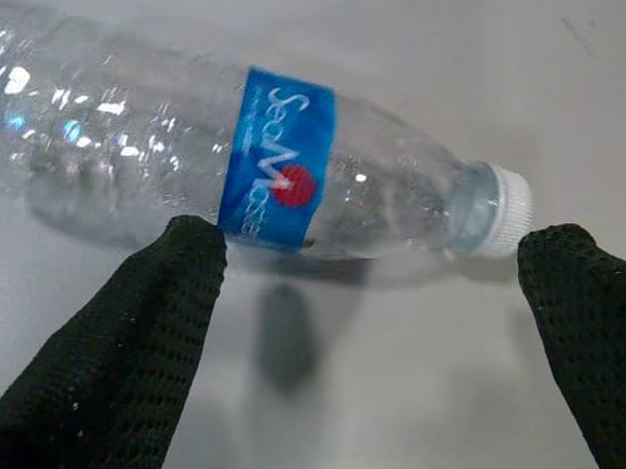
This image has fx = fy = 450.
### I'm about to grab the blue label at pixel (x=285, y=126). How wide is it? Reply in plain English.
Maybe 2.5 cm.

### How far away from the viewer does the blue label at pixel (x=285, y=126) sit? Reply in plain English.
I'd estimate 11.6 cm.

### Need the blue label at pixel (x=285, y=126)'s length. Reply in plain English.
4.7 cm.

